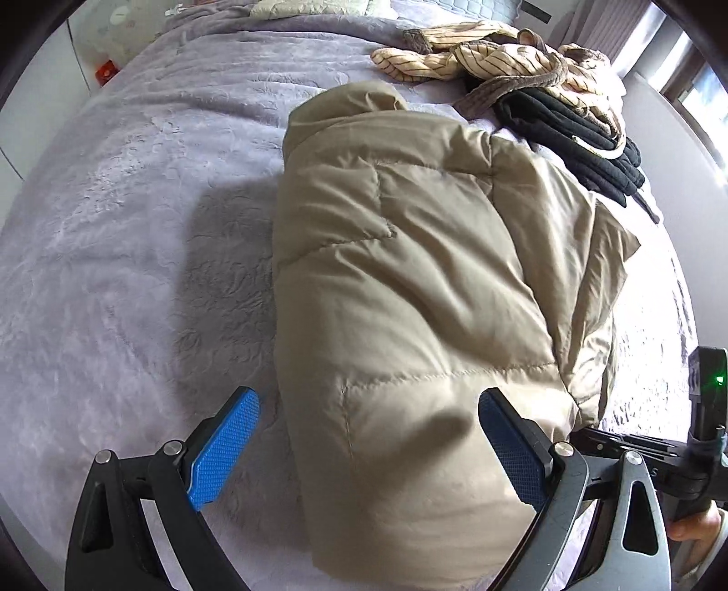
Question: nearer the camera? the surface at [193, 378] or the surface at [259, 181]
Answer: The surface at [193, 378]

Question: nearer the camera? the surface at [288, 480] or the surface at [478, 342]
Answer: The surface at [478, 342]

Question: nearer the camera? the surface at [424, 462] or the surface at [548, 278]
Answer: The surface at [424, 462]

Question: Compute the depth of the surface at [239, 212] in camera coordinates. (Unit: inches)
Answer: Roughly 11.0 inches

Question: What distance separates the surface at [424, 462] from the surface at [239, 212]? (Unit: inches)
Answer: Roughly 11.6 inches

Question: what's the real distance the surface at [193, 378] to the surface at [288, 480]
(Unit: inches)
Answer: Roughly 4.8 inches

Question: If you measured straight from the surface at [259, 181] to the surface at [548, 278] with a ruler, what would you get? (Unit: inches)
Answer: Roughly 12.4 inches

